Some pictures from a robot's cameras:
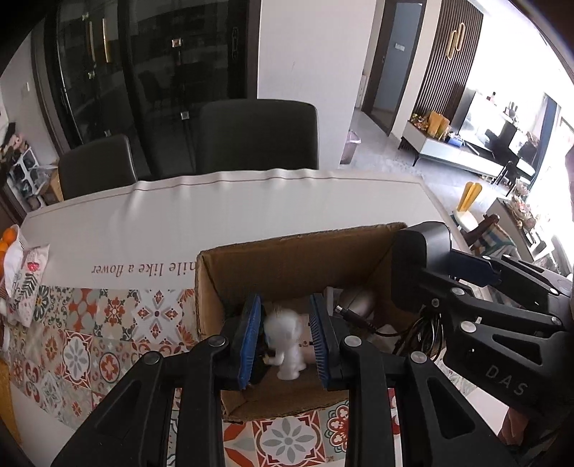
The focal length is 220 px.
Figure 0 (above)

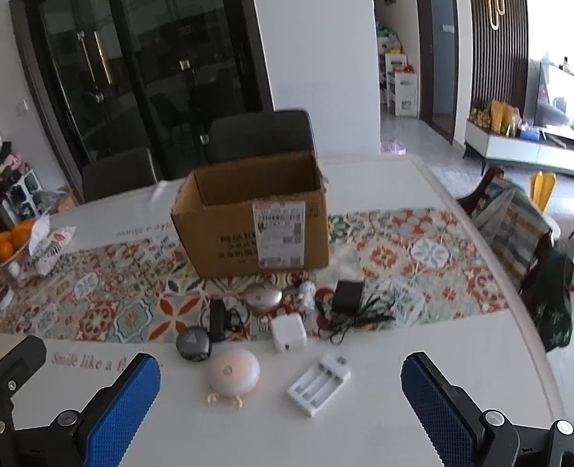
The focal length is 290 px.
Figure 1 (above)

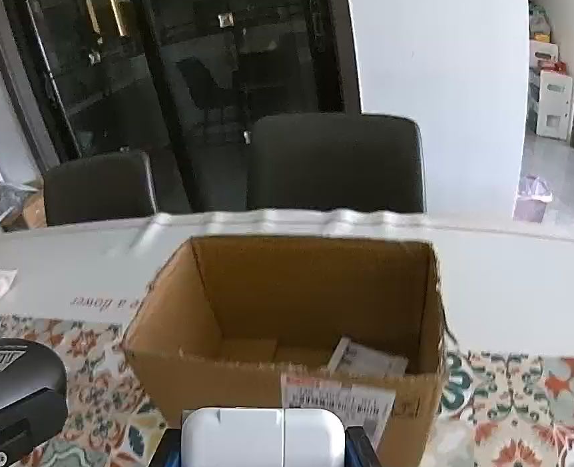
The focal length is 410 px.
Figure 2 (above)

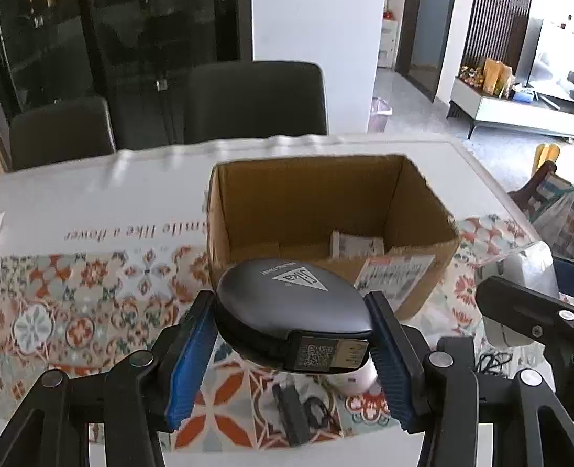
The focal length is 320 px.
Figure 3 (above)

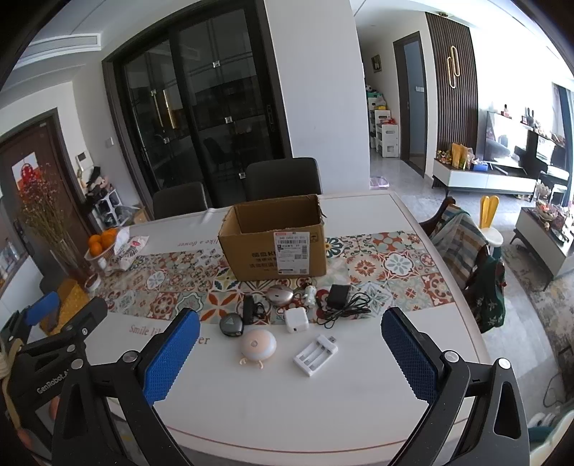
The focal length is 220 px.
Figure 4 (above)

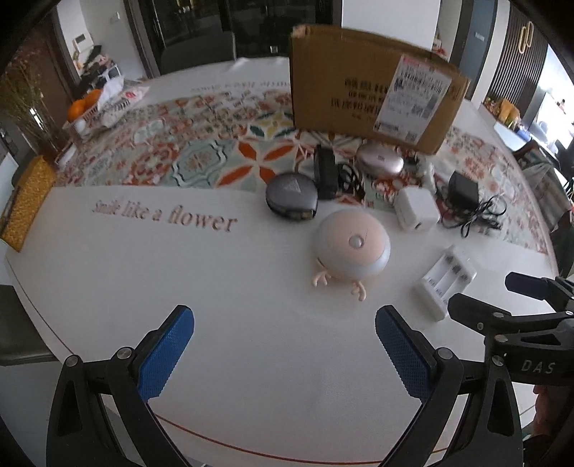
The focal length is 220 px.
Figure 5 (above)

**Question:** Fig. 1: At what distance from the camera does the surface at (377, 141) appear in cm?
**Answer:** 167.6 cm

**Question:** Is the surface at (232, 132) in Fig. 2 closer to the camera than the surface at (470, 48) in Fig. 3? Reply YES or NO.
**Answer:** YES

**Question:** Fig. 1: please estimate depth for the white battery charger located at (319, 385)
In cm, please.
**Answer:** 33.7 cm

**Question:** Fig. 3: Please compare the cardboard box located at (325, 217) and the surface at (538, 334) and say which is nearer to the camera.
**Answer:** the surface at (538, 334)

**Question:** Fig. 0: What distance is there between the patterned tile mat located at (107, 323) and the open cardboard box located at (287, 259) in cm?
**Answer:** 33.2 cm

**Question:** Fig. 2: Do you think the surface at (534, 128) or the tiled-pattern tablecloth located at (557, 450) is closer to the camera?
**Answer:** the tiled-pattern tablecloth located at (557, 450)

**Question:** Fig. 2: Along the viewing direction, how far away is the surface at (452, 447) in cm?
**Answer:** 32.6 cm

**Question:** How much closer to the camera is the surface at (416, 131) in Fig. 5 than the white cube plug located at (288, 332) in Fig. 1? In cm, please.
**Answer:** 13.4 cm

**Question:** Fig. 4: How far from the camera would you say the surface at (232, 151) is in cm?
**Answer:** 170.9 cm

